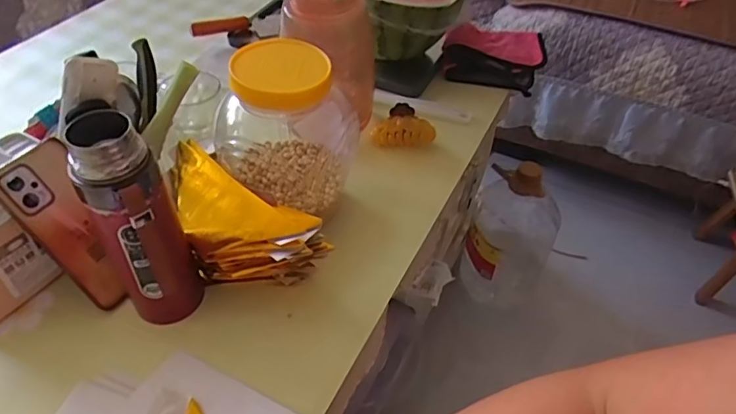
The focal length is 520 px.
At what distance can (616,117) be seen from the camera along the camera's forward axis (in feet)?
3.860

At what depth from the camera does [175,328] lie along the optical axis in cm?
51.7

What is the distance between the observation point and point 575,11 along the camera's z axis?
112.3 cm

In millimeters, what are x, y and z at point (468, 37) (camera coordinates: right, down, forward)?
(156, -264, 818)

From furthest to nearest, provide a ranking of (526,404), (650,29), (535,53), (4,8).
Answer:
(4,8), (650,29), (535,53), (526,404)

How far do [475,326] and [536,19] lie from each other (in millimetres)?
710

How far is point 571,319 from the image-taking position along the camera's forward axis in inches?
45.26

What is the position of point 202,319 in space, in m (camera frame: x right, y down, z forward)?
(-0.166, 0.112, 0.526)

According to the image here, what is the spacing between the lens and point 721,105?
3.514 ft

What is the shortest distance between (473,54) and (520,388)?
0.569 m

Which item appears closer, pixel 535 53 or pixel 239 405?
pixel 239 405

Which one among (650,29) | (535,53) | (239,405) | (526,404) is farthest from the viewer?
(650,29)

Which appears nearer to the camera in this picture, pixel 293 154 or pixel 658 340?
pixel 293 154

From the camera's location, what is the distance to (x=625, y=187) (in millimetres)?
1356

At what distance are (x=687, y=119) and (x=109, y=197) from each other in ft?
3.728

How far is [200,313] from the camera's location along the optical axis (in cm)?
52.9

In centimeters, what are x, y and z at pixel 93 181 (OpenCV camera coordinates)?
(-20.3, -1.9, 38.9)

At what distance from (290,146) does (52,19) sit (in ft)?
3.509

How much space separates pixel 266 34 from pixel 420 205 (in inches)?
17.58

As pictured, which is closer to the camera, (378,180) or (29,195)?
(29,195)

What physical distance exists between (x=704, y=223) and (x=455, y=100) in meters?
0.820

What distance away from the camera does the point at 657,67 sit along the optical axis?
1.088 m

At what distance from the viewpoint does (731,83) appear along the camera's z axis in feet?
3.466
